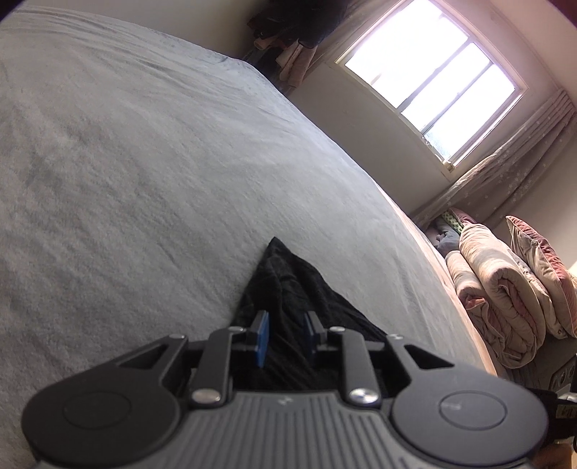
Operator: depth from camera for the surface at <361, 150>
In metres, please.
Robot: 2.065
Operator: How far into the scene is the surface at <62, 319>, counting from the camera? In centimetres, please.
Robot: 7.6
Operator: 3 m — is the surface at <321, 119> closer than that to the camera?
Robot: Yes.
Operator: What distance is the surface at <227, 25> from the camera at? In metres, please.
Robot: 1.525
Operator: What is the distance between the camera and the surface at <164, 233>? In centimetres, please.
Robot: 14.4
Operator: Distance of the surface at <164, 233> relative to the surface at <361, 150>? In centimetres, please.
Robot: 222.2
